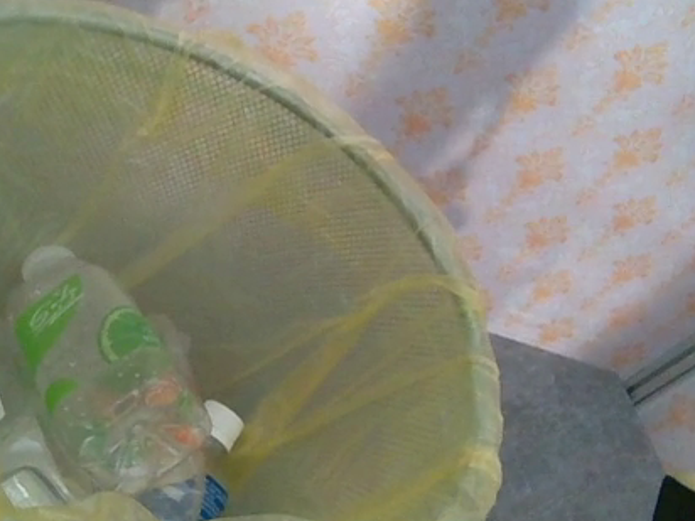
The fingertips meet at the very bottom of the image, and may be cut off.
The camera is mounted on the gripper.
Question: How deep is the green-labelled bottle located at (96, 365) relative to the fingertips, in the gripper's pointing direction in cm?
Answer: 18.6 cm.

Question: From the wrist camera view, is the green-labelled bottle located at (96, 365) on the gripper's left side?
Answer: Yes.

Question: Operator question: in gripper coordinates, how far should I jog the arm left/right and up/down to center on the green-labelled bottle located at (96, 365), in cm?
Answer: 10.6 cm left and 10.4 cm down.

